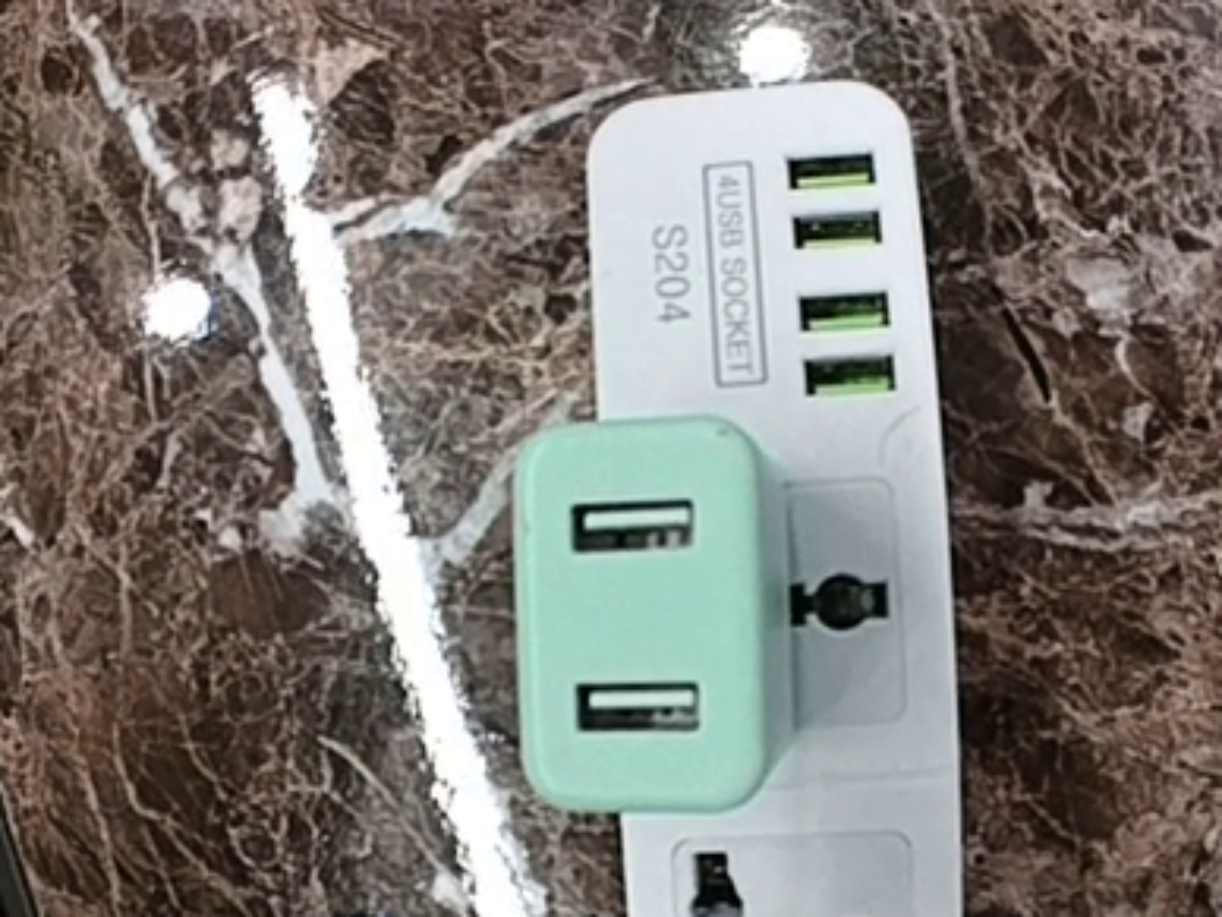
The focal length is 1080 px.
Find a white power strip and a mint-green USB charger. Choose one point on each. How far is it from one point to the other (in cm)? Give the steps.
White power strip: at (751, 215), depth ≈ 14.9 cm
Mint-green USB charger: at (653, 568), depth ≈ 10.6 cm
Difference across the image ≈ 5.5 cm
Depth difference = 14.9 - 10.6 = 4.3 cm
Straight-line distance = √(difference across the image² + depth difference²) = √(5.5² + 4.3²) = 7.0 cm
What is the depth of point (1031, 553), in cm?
17.4
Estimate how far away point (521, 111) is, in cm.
18.4
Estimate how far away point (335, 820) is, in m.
0.192
